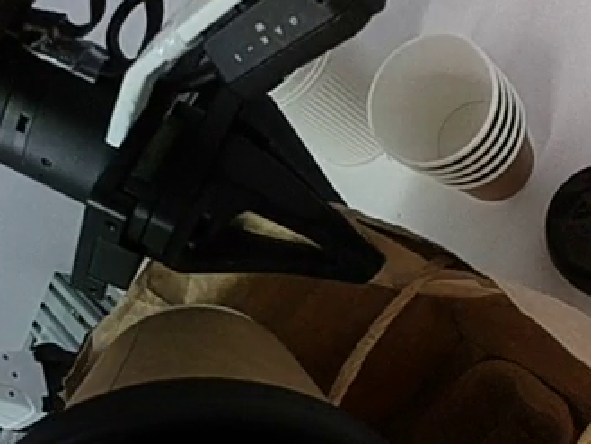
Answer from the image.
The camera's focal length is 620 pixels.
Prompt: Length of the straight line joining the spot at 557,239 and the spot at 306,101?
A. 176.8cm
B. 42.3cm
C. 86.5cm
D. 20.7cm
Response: D

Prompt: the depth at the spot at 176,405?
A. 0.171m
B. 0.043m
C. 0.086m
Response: C

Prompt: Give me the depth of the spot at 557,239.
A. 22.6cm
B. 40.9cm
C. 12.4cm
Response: B

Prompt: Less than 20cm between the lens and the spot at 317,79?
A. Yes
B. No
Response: B

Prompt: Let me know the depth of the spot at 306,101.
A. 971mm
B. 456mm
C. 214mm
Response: B

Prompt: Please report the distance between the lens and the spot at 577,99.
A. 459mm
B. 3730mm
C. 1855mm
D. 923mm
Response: A

